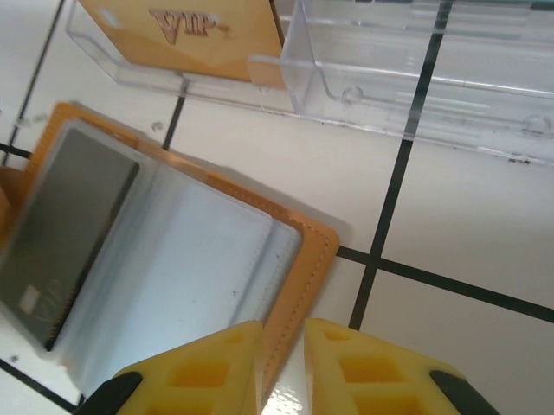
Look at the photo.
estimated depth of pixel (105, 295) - 13.6 centimetres
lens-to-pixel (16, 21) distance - 20.0 centimetres
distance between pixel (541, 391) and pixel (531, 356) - 0.9 centimetres
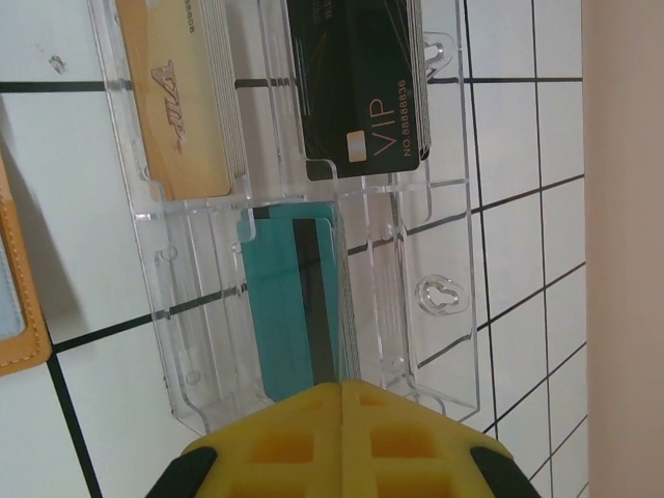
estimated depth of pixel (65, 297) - 16.4 centimetres
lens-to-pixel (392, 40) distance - 13.3 centimetres
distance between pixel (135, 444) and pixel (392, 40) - 19.7 centimetres
